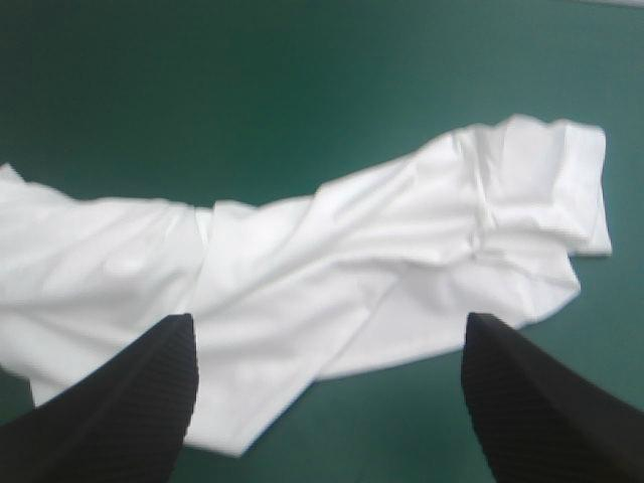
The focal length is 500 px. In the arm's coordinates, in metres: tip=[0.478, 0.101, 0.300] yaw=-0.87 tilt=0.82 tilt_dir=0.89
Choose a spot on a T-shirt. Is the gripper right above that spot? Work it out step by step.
T-shirt: at (382, 253)
Where the gripper would land: (387, 413)
Gap right in the picture ~ 0.002 m
Gap up in the picture ~ 0.100 m
Picture right, in the arm's axes = (cos(yaw), sin(yaw)) = (cos(-0.87), sin(-0.87)) = (0.645, -0.764)
Picture up, in the arm's axes = (-sin(yaw), cos(yaw)) = (0.764, 0.645)
Move = gap right * picture right + gap up * picture up = 0.002 * (0.645, -0.764) + 0.100 * (0.764, 0.645) = (0.078, 0.063) m
New position = tip + move = (0.478, 0.101) + (0.078, 0.063) = (0.556, 0.164) m
Length of the move = sqrt(0.078**2 + 0.063**2) = 0.100 m
Lined up (within 0.02 m)? 0.100 >= 0.02, so no
